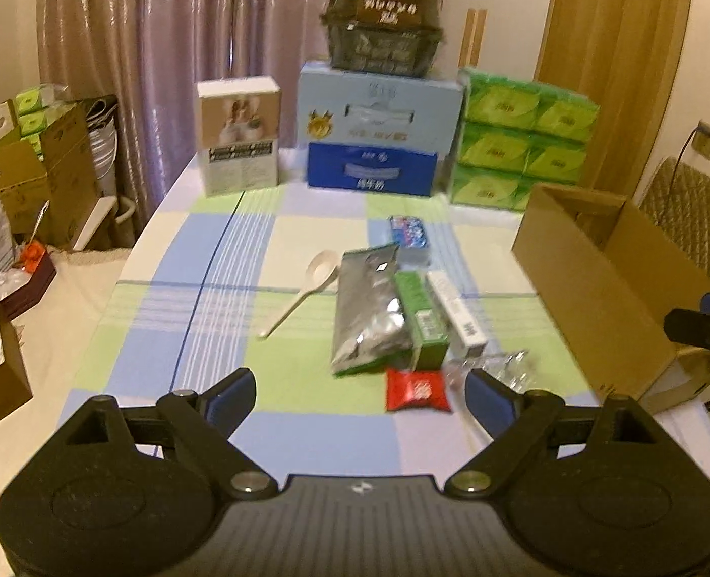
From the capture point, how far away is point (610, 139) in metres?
0.80

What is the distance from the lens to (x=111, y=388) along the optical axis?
0.32 m

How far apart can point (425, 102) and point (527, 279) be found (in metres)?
0.33

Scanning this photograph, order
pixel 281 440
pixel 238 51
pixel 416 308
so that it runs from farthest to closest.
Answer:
pixel 238 51
pixel 416 308
pixel 281 440

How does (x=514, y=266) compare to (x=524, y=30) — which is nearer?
(x=514, y=266)

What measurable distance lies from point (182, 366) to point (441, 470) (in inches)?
10.71

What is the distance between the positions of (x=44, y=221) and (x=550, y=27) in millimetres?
1431

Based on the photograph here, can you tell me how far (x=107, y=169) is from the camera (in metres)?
1.24

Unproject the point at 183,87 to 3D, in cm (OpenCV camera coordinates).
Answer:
(-73.0, -84.8, 130.9)

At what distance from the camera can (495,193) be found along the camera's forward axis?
65.0 centimetres

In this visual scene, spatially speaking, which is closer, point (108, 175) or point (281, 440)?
point (281, 440)

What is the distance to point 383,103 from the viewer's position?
1.820 feet

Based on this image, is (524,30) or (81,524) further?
(524,30)

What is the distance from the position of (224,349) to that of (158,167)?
4.850ft

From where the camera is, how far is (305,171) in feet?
2.32

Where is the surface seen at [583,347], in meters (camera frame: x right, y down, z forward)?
(0.275, 0.072, 0.390)

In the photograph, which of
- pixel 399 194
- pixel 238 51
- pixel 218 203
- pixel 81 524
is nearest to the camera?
pixel 81 524

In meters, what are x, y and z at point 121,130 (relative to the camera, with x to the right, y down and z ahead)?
(-1.013, -0.674, 1.291)

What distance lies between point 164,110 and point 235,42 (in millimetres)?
427

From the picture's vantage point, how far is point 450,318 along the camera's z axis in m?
0.40

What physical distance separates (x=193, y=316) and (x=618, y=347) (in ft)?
1.56

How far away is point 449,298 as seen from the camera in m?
0.42

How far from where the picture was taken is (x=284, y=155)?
75.6cm
